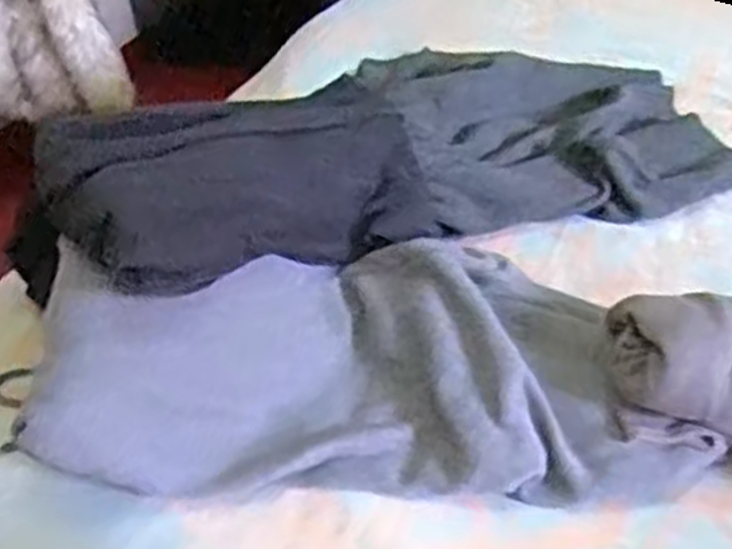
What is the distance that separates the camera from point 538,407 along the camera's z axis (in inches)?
26.82

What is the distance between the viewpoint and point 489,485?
65.7 centimetres

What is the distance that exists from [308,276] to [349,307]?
44 mm

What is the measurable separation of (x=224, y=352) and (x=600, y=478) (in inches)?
11.63

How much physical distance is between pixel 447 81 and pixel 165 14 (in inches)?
72.67

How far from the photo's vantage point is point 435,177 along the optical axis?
3.023 ft

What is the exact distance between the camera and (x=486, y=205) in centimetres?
92.3

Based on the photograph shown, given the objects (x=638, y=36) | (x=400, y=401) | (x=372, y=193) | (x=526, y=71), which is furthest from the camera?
(x=638, y=36)

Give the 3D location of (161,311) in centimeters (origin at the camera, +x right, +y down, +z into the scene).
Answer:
(-15.6, 2.8, 71.3)

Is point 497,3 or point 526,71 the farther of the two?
point 497,3

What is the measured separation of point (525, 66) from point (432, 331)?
510 mm

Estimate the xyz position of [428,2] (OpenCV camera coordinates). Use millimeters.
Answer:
(93, -403, 1396)

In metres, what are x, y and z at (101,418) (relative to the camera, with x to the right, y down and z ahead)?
(-0.187, 0.102, 0.661)

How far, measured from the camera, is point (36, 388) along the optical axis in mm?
668

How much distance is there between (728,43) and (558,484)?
0.81m

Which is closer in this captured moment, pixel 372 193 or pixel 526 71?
pixel 372 193

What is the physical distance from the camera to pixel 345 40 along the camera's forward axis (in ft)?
4.25

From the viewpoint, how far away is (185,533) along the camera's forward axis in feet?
2.20

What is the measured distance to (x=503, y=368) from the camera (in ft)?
2.27

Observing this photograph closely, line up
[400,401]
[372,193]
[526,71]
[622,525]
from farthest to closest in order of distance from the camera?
[526,71] > [372,193] > [400,401] > [622,525]

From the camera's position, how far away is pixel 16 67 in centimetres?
214.6

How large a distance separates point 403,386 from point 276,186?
0.710 feet
